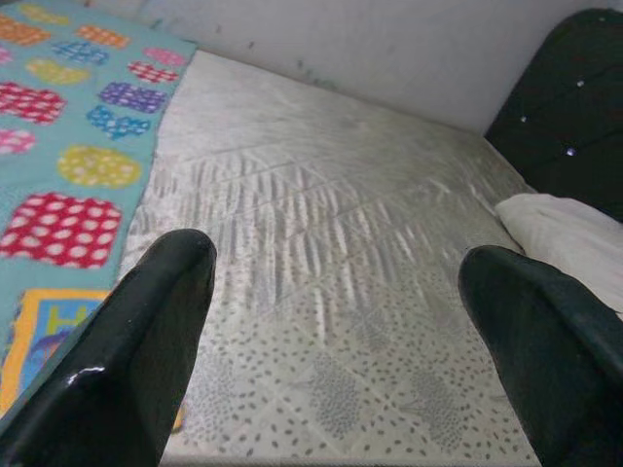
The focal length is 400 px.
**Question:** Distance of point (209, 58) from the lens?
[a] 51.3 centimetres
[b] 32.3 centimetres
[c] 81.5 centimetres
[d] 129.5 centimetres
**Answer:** [d] 129.5 centimetres

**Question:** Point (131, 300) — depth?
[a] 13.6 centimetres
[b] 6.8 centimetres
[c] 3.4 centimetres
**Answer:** [b] 6.8 centimetres

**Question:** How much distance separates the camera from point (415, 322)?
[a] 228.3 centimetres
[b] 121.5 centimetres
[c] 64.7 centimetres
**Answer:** [c] 64.7 centimetres

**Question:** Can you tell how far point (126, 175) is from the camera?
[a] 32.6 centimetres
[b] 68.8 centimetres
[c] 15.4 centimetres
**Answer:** [b] 68.8 centimetres

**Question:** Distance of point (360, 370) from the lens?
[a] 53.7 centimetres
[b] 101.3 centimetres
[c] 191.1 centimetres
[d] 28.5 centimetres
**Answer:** [a] 53.7 centimetres

